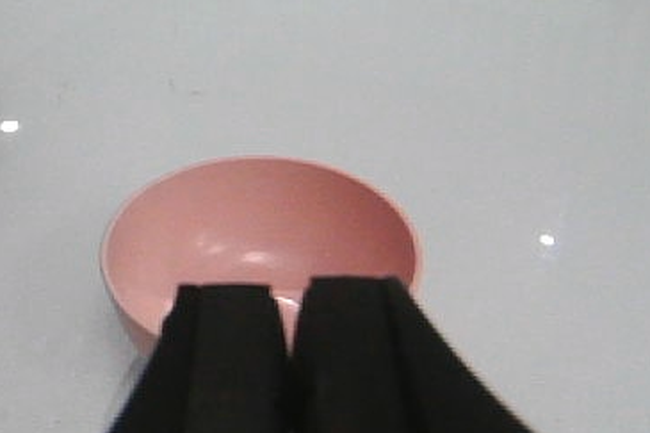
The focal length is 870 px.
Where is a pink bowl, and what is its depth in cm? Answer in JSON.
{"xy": [271, 221], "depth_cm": 42.5}
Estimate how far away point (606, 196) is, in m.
0.508
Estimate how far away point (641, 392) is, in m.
0.380
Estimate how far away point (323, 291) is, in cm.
10.6
